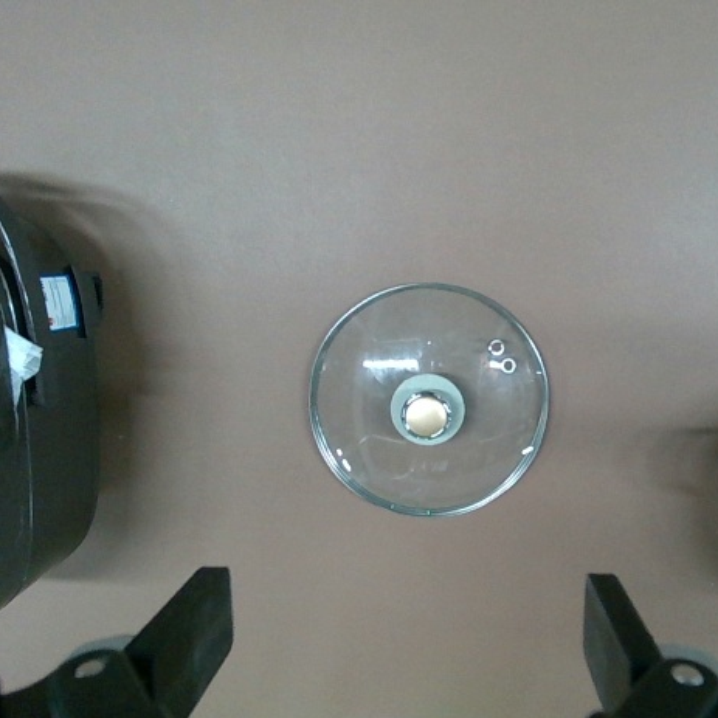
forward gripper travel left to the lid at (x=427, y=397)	16 in
